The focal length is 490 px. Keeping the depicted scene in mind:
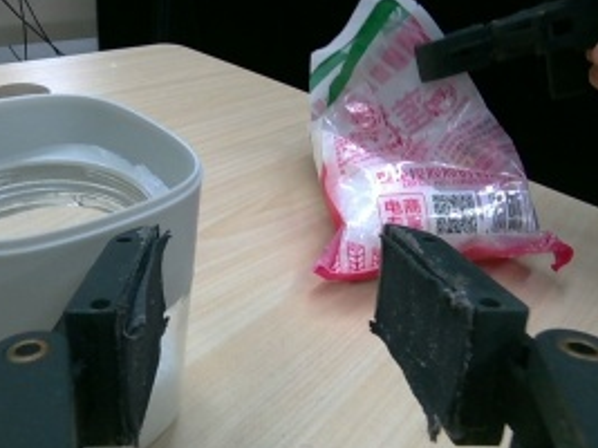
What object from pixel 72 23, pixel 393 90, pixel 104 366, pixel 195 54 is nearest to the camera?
pixel 104 366

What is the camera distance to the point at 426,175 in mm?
288

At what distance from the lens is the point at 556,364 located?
0.07 m

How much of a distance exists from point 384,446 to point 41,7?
1695 millimetres

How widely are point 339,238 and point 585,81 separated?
0.531 ft

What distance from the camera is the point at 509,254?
11.50 inches

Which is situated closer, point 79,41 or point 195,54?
point 195,54

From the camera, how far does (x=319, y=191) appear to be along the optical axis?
348mm

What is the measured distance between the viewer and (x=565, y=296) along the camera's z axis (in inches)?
11.77

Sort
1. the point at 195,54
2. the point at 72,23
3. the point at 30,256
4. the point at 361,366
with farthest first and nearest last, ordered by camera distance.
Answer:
the point at 72,23 > the point at 195,54 > the point at 361,366 > the point at 30,256

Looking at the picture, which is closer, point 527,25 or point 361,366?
point 361,366

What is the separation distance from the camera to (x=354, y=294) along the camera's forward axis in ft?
0.85

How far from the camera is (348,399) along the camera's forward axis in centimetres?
20.3

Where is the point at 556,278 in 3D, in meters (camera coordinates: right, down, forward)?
(0.153, 0.033, 0.314)

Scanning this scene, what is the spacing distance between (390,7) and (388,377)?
0.21 m

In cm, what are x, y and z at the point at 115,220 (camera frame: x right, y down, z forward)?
(-3.3, -0.1, 8.4)

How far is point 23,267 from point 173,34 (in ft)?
4.48

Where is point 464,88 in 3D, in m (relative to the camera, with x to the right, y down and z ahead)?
(0.098, -0.082, 0.309)

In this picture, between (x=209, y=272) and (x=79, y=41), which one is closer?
(x=209, y=272)

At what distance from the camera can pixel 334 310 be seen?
247mm

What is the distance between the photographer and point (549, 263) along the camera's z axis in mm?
328

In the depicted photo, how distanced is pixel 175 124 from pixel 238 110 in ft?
0.24

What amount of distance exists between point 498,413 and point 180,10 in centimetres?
139.1
